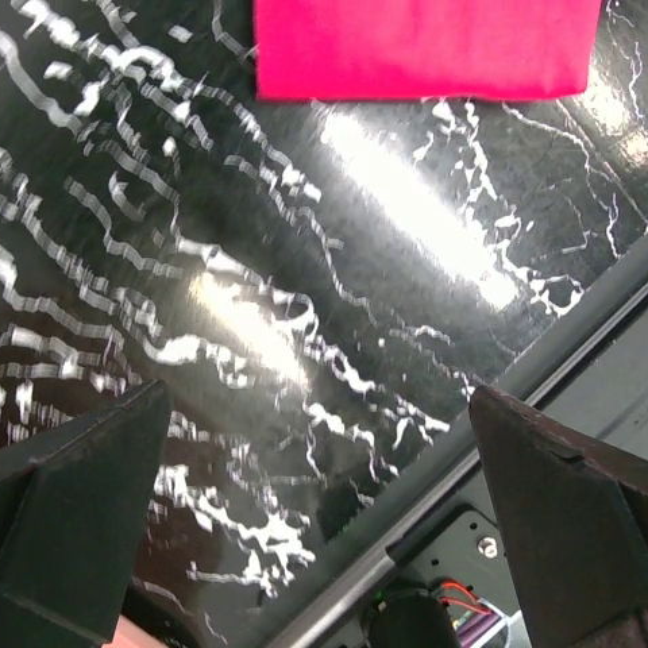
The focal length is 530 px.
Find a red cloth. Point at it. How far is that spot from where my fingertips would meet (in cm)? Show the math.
Where the fingertips would meet: pixel (320, 397), depth ≈ 14.9 cm
Red cloth: pixel (519, 50), depth ≈ 27.1 cm
Forward = object depth - fingertip depth = 27.1 - 14.9 = 12.2 cm
Right of the fingertips ≈ 10.2 cm
Down from the fingertips ≈ -16.4 cm
Total distance = sqrt(forward^2 + right^2 + down^2) = sqrt(12.2^2 + 10.2^2 + (-16.4)^2) = 22.8 cm
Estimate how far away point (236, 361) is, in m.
0.34
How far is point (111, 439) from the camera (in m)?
0.11
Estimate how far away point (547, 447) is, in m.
0.10
